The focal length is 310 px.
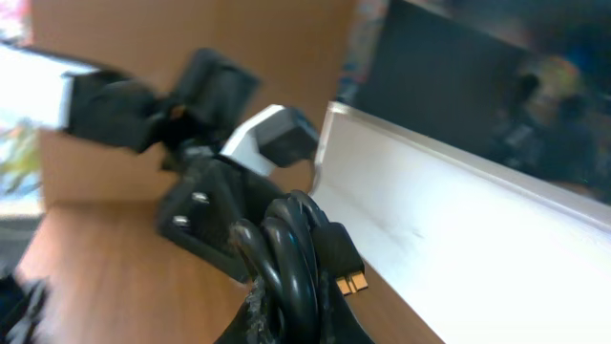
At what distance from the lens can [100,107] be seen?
26.6 centimetres

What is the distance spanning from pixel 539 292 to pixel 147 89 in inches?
25.92

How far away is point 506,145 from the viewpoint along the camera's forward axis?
107.5 centimetres

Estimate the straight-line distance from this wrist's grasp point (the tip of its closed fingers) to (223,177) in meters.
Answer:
0.13

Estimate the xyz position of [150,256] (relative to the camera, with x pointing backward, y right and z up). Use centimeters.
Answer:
(-72.7, -36.0, -20.2)

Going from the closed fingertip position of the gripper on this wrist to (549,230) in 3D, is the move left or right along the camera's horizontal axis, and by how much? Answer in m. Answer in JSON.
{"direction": "right", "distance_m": 0.410}

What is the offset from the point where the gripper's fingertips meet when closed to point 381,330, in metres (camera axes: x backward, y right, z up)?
(-0.571, 0.169, -0.309)

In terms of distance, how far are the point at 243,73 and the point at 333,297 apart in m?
0.25

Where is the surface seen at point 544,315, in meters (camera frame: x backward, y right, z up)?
(-0.512, 0.402, -0.241)

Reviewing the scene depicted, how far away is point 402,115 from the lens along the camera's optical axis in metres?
1.13

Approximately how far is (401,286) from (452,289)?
0.15 m

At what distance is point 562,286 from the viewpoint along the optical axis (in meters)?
0.49

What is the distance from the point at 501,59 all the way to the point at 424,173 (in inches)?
29.59

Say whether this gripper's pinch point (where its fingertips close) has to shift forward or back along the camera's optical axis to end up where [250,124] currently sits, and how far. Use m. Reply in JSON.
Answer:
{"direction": "forward", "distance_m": 0.166}

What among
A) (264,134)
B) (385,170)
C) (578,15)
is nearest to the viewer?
(264,134)

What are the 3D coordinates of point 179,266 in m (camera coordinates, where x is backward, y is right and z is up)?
(-0.718, -0.286, -0.221)

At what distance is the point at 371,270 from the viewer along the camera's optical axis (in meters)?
0.87

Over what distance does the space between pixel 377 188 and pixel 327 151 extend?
29.8 cm

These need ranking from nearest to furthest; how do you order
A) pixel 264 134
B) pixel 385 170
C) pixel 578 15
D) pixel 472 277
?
pixel 264 134 → pixel 472 277 → pixel 385 170 → pixel 578 15

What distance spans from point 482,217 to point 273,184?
1.687ft

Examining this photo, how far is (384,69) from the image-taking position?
111.2 centimetres

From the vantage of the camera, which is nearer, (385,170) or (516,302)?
(516,302)

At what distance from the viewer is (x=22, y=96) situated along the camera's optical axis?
0.851 feet

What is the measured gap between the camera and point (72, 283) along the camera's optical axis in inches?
23.78

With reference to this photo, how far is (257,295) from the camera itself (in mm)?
70

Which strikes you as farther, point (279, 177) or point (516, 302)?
point (279, 177)
